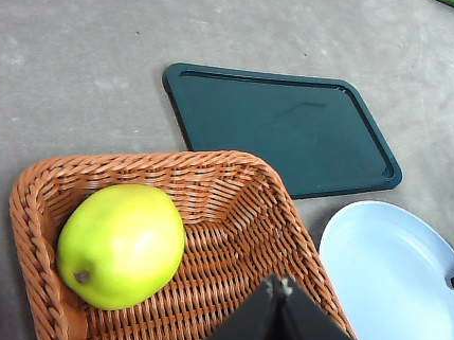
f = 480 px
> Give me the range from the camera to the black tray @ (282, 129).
20.7 inches, roughly.
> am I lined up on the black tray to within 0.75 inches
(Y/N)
N
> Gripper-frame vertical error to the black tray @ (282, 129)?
The gripper should go 1.8 inches down.
